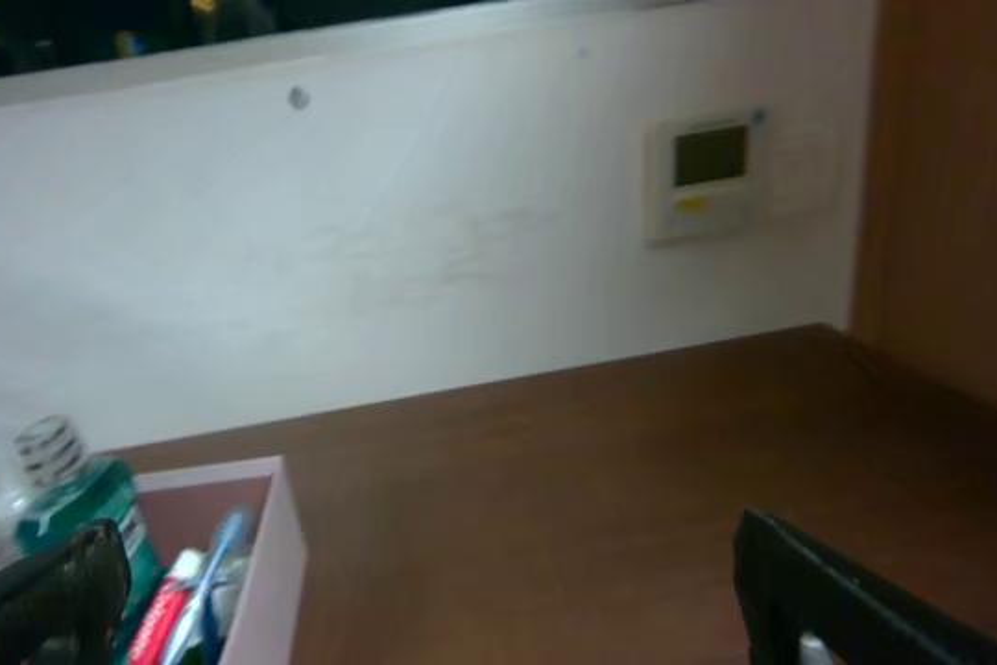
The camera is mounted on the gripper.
Q1. my fingertips and the teal mouthwash bottle located at [84, 483], less than 80 cm apart?
A1. yes

